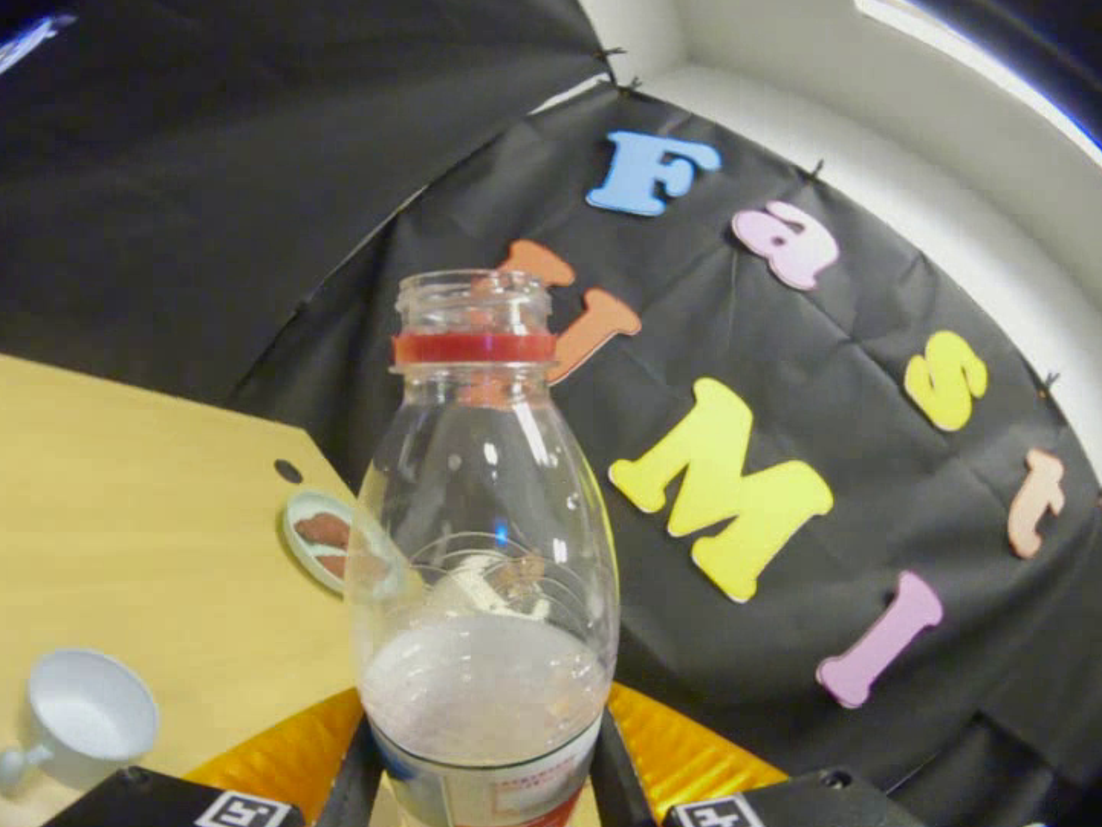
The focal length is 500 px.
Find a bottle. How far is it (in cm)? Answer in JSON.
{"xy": [480, 595], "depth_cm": 8.9}
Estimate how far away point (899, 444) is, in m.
0.708
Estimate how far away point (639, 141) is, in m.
0.947
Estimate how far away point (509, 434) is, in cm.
9.2
